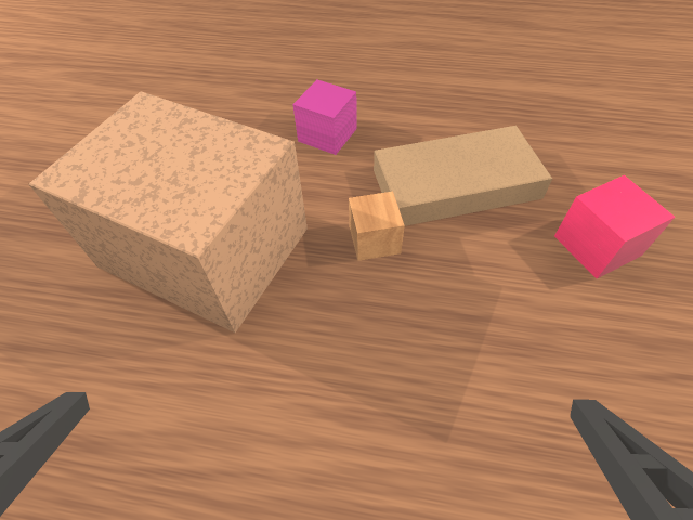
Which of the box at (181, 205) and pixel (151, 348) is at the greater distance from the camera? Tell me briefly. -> Pixel (151, 348) is further away.
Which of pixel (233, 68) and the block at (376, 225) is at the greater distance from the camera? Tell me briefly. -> Pixel (233, 68) is further away.
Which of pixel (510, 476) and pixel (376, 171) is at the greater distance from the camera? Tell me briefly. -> Pixel (376, 171) is further away.
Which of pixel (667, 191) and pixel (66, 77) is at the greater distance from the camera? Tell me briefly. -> Pixel (66, 77) is further away.
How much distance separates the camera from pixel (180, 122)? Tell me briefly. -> About 273mm from the camera.
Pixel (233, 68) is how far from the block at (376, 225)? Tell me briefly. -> I'd say 258mm.
